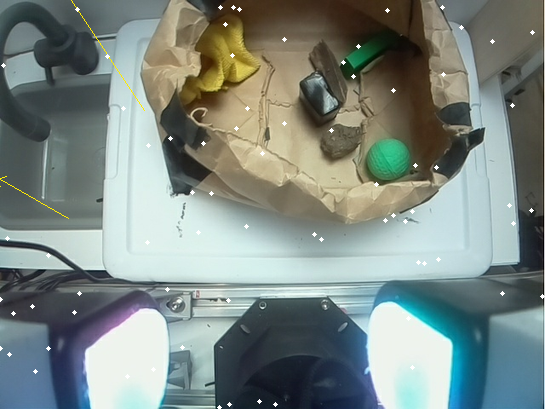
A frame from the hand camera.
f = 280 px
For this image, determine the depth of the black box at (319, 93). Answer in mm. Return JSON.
{"answer_mm": 251}
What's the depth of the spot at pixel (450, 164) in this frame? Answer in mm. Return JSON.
{"answer_mm": 171}
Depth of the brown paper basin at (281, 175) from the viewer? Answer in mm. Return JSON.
{"answer_mm": 172}
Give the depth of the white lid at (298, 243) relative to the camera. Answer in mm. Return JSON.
{"answer_mm": 281}
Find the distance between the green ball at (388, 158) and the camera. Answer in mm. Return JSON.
{"answer_mm": 256}
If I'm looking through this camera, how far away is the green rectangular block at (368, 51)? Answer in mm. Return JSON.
{"answer_mm": 271}
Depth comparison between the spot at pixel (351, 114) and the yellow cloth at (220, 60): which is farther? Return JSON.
{"answer": "spot at pixel (351, 114)"}
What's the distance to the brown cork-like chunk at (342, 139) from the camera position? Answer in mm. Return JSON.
{"answer_mm": 270}
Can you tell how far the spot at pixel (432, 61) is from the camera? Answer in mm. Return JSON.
{"answer_mm": 199}
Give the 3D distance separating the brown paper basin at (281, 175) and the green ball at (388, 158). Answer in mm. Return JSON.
{"answer_mm": 138}
